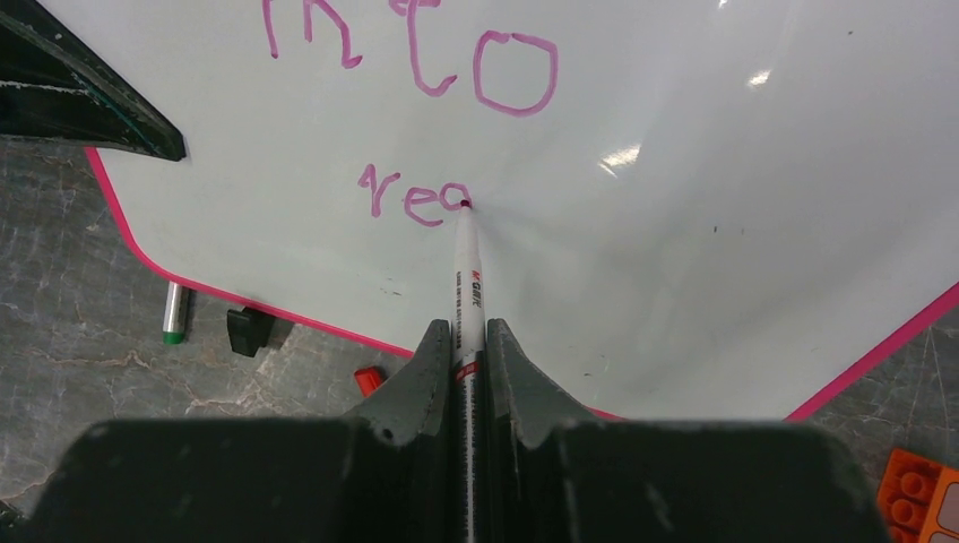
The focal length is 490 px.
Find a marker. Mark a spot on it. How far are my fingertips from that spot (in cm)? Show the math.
Where the fingertips would meet: pixel (472, 330), depth: about 14.9 cm
Marker: pixel (178, 294), depth: about 28.2 cm
Ahead = object depth - fingertip depth = 28.2 - 14.9 = 13.3 cm
Right of the fingertips: about -17.2 cm
Down from the fingertips: about -0.5 cm
Straight-line distance = sqrt(ahead^2 + right^2 + down^2) = sqrt(13.3^2 + (-17.2)^2 + (-0.5)^2) = 21.7 cm
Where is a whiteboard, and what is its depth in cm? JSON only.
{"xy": [697, 149], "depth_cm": 15.5}
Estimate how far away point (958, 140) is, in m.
0.136
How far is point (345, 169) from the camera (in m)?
0.193
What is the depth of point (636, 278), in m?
0.194
